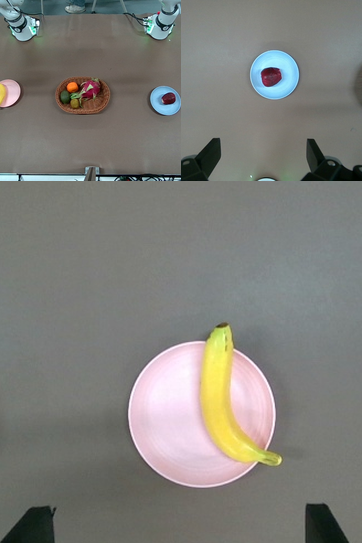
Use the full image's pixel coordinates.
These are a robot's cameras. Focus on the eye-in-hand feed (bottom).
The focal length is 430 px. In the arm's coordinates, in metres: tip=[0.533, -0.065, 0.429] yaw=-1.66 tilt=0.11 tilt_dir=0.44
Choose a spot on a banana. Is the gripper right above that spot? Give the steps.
Banana: at (227, 399)
Spot straight below the gripper: (213, 395)
Error right in the image ≈ 0.018 m
Error up in the image ≈ -0.006 m
Image right, in the arm's axes = (cos(yaw), sin(yaw)) = (cos(-1.66), sin(-1.66)) = (-0.089, -0.996)
Image up, in the arm's axes = (-sin(yaw), cos(yaw)) = (0.996, -0.089)
Move = error right × image right + error up × image up = 0.018 × (-0.089, -0.996) + (-0.006) × (0.996, -0.089) = (-0.008, -0.017) m
Target = tip + move = (0.533, -0.065) + (-0.008, -0.017) = (0.525, -0.082) m
Length of the move = √((-0.008)² + (-0.017)²) = 0.019 m
Lined up (within 0.02 m)? 0.019 < 0.02, so yes
